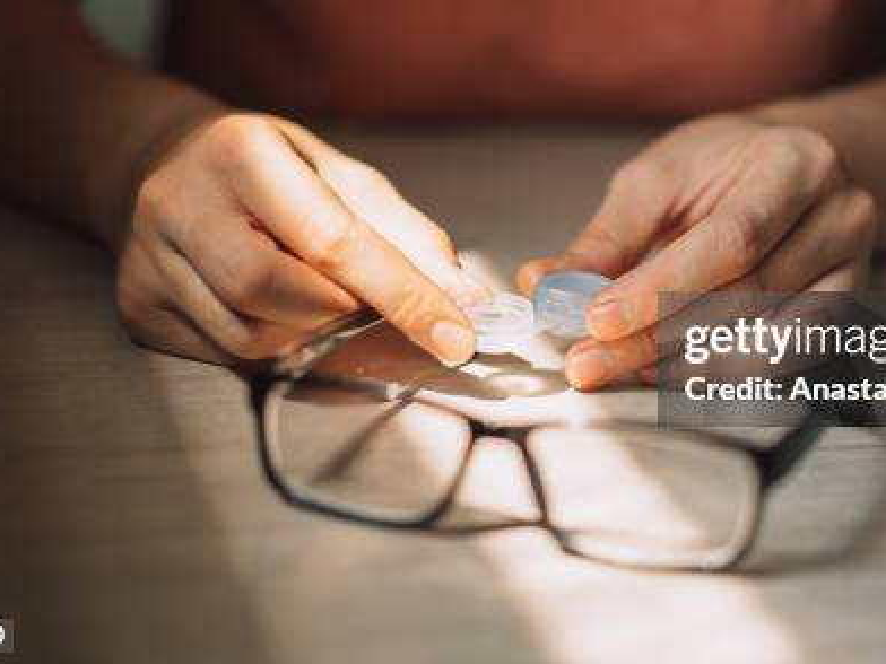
Estimate the physical length of the black eyeglass frame from the picture. -> 13.5 centimetres.
How long is the eyeglasses, as best you can tell? -> 13.5 centimetres.
What's the camera's distance to the eyeglasses? -> 60.6 centimetres.
Quick one: depth of the black eyeglass frame? -> 60.8 centimetres.
